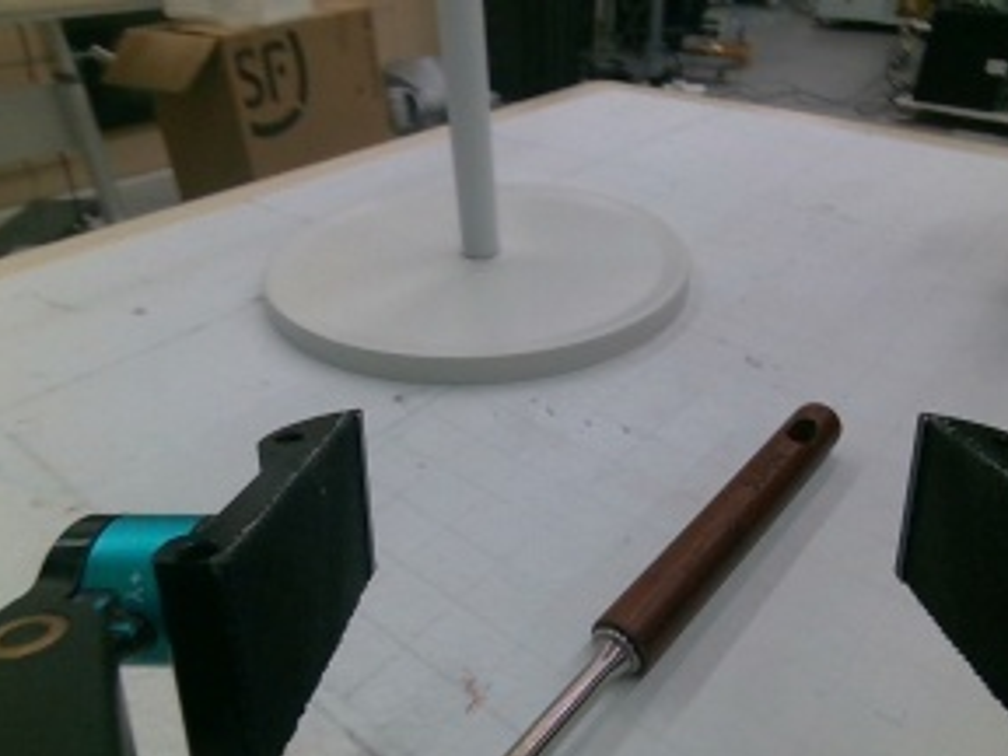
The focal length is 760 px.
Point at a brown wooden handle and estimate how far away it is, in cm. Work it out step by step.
Pixel: (673, 586)
Endpoints: (704, 512), (745, 550)
Size in pixels = √((745 − 704)² + (550 − 512)²) = 56 px
Actual size ≈ 1.6 cm
Depth = focal length × actual size / size in pixels = 760 × 1.6 / 56 = 21.7 cm
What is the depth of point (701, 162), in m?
0.54
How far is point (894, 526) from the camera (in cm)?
24.3
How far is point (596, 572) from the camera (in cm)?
22.7
